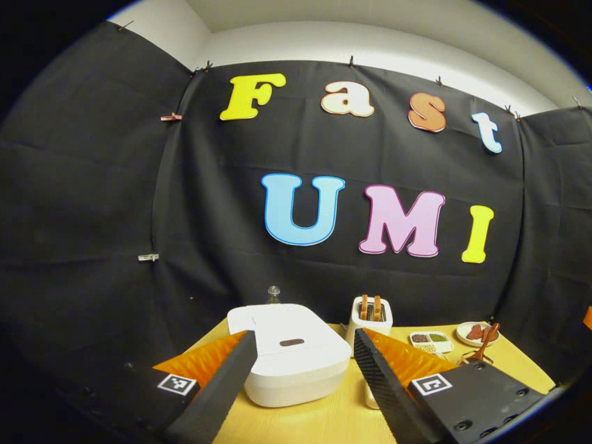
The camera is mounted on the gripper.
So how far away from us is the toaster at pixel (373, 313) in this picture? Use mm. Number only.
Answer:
565
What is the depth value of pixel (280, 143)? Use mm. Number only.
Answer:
869
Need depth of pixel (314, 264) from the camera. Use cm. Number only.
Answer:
83.5
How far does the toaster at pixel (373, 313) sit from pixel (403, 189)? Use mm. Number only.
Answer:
553
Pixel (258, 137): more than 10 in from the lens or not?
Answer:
Yes.
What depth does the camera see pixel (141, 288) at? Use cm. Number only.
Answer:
74.3
